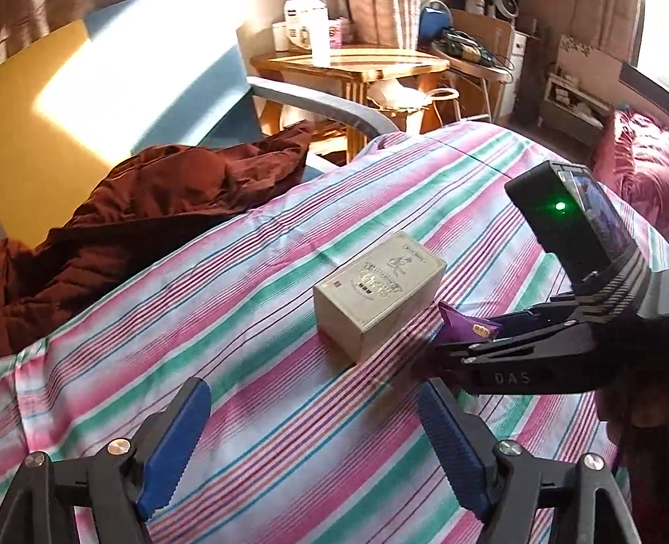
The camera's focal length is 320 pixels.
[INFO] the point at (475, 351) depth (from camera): 178 millimetres
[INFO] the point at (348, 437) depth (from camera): 201 millimetres
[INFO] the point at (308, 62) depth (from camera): 855 millimetres
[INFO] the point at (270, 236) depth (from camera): 333 millimetres
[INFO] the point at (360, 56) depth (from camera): 928 millimetres
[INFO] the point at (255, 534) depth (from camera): 150 millimetres
